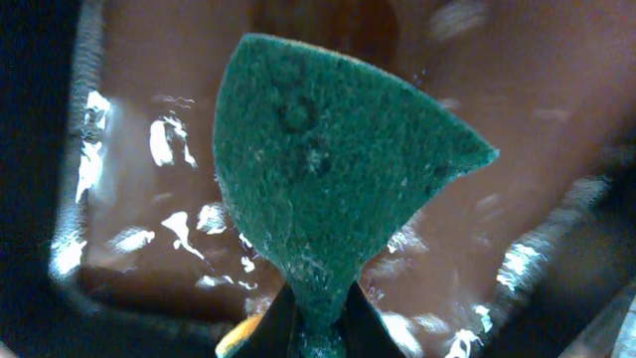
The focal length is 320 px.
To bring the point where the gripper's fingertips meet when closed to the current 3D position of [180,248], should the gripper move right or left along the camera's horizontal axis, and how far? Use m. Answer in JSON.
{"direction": "left", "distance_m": 0.055}

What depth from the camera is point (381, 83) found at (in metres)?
0.068

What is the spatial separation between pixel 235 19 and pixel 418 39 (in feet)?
0.184

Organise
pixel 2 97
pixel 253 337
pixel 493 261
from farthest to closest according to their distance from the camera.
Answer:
pixel 493 261 > pixel 2 97 > pixel 253 337

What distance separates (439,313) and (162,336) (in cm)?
12.1

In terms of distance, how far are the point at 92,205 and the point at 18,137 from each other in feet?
0.119

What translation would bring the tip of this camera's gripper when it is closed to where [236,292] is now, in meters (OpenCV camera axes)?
(-0.035, 0.015, 0.042)

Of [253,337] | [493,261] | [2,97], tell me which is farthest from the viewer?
[493,261]

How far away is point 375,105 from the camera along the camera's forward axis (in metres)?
0.068

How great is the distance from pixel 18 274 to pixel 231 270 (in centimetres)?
7.2

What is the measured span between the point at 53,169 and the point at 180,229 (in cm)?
4.5

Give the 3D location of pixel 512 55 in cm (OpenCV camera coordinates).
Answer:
(6.0, -3.9, 10.1)

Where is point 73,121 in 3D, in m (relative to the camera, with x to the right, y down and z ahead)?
(-0.081, -0.019, 0.105)

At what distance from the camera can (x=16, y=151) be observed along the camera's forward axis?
92mm

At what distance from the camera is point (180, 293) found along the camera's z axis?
13.7 centimetres

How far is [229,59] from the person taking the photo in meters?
0.101

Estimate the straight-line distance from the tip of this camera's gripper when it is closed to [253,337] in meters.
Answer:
0.037

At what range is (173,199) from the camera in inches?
4.72

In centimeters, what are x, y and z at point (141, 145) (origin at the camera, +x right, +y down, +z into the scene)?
(-6.2, -1.2, 11.2)

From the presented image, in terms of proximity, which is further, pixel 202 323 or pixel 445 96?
pixel 202 323

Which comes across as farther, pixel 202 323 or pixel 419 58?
pixel 202 323

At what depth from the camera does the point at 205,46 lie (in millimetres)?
99

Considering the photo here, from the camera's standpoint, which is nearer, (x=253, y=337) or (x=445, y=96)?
(x=253, y=337)

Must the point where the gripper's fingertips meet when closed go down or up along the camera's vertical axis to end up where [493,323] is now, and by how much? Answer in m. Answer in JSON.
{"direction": "down", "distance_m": 0.030}

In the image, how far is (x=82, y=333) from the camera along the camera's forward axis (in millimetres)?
126

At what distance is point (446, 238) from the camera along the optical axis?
127mm

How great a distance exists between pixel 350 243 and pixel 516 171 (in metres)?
0.081
